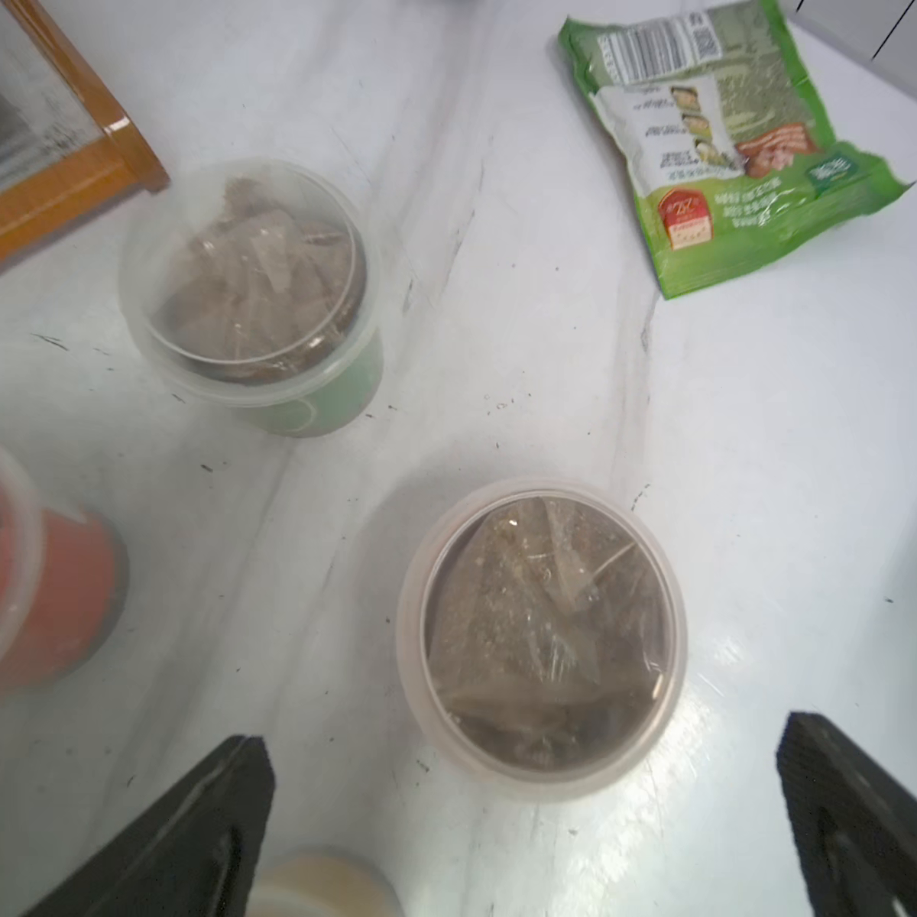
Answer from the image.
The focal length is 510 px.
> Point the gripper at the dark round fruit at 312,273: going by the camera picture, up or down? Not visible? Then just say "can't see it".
can't see it
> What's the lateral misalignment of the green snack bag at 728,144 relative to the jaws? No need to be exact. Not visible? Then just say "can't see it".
right by 11 cm
